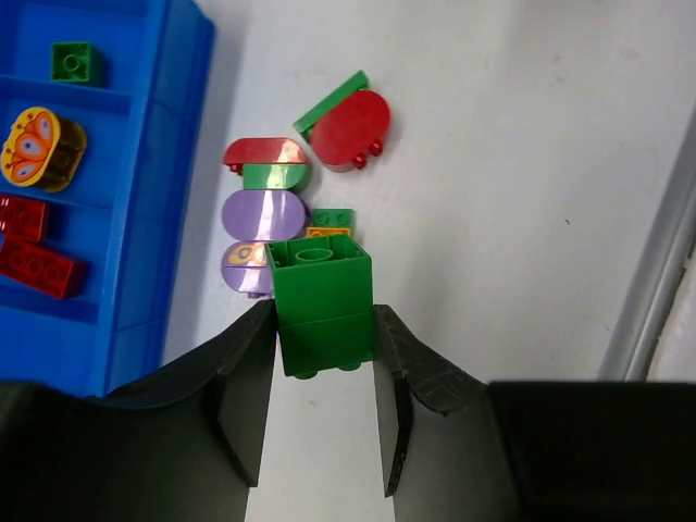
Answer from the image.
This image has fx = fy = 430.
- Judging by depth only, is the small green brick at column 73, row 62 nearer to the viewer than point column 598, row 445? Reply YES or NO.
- NO
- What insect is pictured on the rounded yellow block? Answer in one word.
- Butterfly
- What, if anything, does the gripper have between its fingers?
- It is holding green toy bricks.
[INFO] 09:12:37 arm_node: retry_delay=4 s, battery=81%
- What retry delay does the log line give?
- 4 s
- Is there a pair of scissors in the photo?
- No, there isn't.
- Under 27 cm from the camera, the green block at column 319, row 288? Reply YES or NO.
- YES
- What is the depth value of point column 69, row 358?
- ~36.4 cm
